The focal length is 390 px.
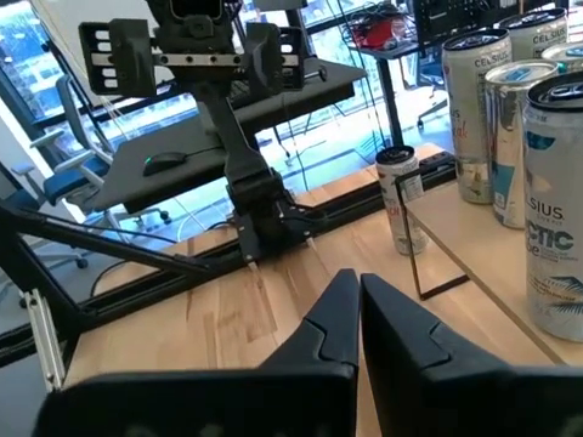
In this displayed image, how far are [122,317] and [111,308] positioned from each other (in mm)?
24

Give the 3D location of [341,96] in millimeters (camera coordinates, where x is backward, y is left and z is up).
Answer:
(-1068, -140, 334)

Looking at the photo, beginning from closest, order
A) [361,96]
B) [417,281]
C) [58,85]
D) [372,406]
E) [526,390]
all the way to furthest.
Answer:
1. [526,390]
2. [372,406]
3. [417,281]
4. [58,85]
5. [361,96]

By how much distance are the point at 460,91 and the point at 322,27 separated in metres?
3.363

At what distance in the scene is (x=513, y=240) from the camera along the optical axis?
32.6 centimetres

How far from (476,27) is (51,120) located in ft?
10.687

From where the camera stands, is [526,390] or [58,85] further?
[58,85]

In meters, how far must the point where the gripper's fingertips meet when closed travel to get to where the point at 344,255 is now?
0.535

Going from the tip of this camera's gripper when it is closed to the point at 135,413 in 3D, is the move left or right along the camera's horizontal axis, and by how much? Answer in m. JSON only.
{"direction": "left", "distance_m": 0.035}

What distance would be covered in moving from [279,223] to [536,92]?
527 millimetres

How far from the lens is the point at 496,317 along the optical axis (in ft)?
1.441

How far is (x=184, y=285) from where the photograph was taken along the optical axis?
27.50 inches

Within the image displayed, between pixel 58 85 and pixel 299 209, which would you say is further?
pixel 58 85

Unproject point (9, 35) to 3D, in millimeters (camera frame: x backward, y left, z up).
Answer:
(-3071, 2055, 1339)

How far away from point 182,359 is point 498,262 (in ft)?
1.428

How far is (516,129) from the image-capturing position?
287mm

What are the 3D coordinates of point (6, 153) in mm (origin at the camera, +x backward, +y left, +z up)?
(-3007, 2028, 466)

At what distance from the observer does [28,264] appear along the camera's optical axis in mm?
619

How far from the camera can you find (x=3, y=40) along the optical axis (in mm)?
3081

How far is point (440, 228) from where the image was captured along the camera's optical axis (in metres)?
0.376

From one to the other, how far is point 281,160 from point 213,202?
2.143 ft

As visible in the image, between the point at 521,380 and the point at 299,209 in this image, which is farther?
the point at 299,209

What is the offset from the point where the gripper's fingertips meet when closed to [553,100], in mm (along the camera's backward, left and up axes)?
(-76, -109, 78)

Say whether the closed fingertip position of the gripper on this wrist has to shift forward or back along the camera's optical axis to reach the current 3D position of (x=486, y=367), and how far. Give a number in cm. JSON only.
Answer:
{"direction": "back", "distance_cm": 5.3}

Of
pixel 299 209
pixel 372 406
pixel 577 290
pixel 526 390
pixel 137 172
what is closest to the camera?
pixel 526 390

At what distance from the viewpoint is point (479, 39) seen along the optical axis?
321 millimetres

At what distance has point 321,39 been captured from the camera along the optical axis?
132.08 inches
